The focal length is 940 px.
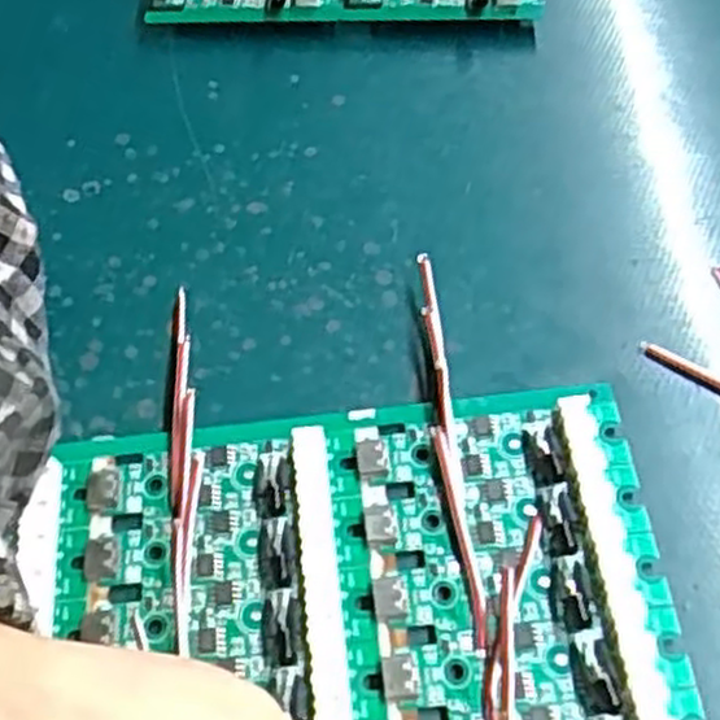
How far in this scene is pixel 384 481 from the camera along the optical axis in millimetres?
222

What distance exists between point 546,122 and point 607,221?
3.7 cm

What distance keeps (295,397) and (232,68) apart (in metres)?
0.115

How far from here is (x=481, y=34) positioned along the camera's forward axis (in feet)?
0.931

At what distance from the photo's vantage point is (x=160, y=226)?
0.260m

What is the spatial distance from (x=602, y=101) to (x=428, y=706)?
0.173 metres

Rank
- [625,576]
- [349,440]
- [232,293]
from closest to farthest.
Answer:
[625,576] < [349,440] < [232,293]

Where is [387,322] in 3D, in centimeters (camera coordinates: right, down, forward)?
(0.7, -1.0, 24.5)

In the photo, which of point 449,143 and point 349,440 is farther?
point 449,143

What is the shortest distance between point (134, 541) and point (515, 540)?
3.40 inches

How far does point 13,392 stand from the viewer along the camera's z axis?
7.27 inches

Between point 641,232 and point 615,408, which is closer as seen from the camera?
point 615,408

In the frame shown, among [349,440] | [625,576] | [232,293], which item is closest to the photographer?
[625,576]

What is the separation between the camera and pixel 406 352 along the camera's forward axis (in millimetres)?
240

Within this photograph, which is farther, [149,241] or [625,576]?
[149,241]

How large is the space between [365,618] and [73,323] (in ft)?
0.356

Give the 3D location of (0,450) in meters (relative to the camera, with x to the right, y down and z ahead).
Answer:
(-0.068, 0.017, 0.178)

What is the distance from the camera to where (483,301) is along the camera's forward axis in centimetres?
24.6

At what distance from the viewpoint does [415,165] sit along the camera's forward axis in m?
0.268

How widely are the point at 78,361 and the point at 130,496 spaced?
4.1cm

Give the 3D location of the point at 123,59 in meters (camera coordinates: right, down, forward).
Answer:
(-0.076, -0.096, 0.291)

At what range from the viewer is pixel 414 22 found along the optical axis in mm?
284

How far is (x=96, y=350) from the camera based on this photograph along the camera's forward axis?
0.243 metres
